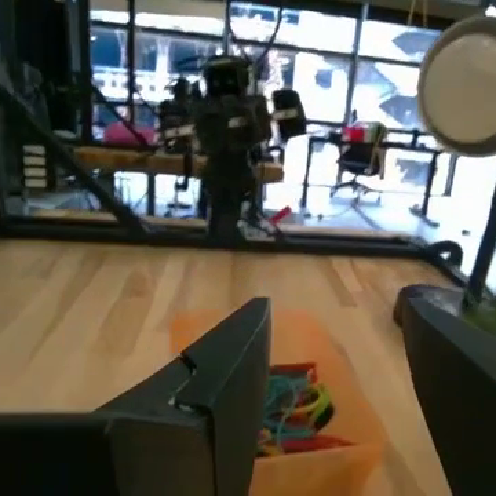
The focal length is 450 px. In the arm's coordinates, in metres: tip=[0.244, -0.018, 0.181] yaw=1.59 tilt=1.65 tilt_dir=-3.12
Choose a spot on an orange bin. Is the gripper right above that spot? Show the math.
Orange bin: at (327, 473)
Going straight down, the gripper lands: below the image
Error right in the image ≈ 0.013 m
Error up in the image ≈ 0.118 m
Image right, in the arm's axes = (cos(yaw), sin(yaw)) = (cos(1.59), sin(1.59)) = (-0.019, 1.000)
Image up, in the arm's axes = (-sin(yaw), cos(yaw)) = (-1.000, -0.019)
Move = error right × image right + error up × image up = 0.013 × (-0.019, 1.000) + 0.118 × (-1.000, -0.019) = (-0.118, 0.011) m
New position = tip + move = (0.244, -0.018) + (-0.118, 0.011) = (0.126, -0.007) m
Length of the move = √((-0.118)² + 0.011²) = 0.119 m
Lined up (within 0.02 m)? 0.119 ≥ 0.02, so no
